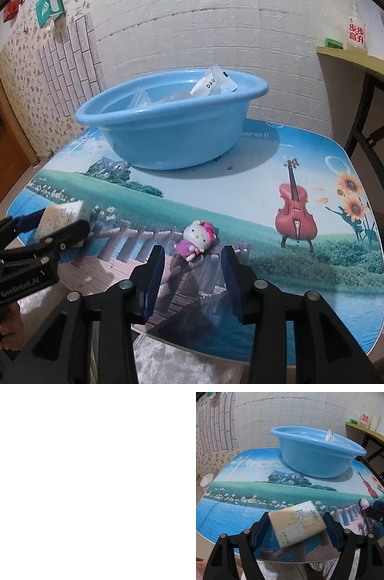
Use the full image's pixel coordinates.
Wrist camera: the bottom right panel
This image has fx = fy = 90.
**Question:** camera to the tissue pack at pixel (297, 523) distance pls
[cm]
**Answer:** 9.6 cm

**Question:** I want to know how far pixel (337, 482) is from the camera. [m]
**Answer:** 0.197 m

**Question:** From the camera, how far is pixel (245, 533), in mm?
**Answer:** 67 mm

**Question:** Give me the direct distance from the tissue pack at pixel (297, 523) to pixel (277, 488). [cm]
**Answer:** 9.0 cm

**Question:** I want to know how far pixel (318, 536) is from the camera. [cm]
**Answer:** 10.6 cm

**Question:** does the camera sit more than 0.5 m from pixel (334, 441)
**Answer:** no

